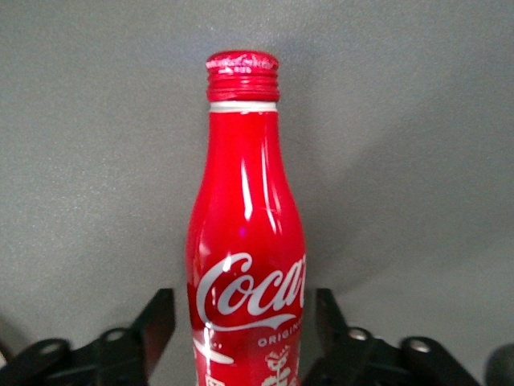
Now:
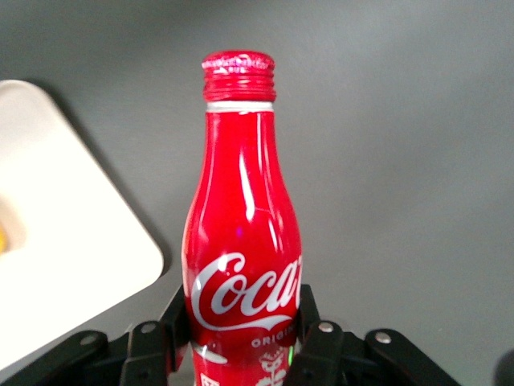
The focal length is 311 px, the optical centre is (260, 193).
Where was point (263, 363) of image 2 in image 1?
moved
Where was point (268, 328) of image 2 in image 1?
moved
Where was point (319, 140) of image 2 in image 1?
[311, 24]
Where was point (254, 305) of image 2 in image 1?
moved
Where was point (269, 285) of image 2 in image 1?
moved
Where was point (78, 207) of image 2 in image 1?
out of view
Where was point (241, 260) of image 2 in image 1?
moved
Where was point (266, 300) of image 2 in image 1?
moved
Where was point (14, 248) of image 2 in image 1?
out of view
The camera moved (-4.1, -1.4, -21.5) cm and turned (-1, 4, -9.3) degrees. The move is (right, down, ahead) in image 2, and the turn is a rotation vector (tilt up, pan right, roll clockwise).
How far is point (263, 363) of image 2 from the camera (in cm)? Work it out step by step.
In image 1: it moved, so can't triangulate
Depth by eye: about 12.1 cm
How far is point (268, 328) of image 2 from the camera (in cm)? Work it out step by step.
In image 1: it moved, so can't triangulate
Depth by eye: about 11.8 cm
